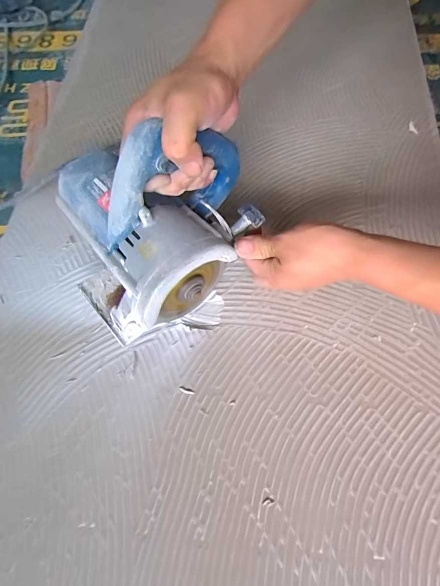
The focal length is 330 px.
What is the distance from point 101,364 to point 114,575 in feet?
0.629

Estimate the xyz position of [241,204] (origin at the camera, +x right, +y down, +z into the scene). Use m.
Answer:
(0.030, -0.121, 0.444)

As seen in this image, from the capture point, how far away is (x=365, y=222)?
426 millimetres

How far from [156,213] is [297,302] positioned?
19.3 cm

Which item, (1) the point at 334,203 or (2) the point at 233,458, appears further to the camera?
(1) the point at 334,203

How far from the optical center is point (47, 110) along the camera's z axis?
1.690ft

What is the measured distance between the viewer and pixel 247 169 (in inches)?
18.31

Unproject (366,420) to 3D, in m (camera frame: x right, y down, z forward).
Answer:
(0.151, 0.132, 0.337)

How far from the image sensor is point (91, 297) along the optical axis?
0.360m

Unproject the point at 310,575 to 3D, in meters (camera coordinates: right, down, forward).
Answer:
(0.080, 0.251, 0.289)

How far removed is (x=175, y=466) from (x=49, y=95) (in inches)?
23.05

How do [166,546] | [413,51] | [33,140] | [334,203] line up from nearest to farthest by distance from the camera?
[166,546] < [334,203] < [33,140] < [413,51]

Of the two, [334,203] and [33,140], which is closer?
[334,203]

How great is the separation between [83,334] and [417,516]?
386 mm

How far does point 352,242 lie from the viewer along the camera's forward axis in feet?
0.902

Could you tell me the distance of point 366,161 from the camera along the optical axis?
46.4 cm

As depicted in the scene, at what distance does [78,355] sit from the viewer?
0.370 m

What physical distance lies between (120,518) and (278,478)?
0.156m

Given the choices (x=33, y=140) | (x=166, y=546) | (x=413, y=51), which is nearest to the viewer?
(x=166, y=546)

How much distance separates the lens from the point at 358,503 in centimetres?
30.9

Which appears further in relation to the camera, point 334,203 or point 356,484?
point 334,203

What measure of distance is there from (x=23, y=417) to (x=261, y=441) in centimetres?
25.1

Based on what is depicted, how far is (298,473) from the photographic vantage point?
0.320m
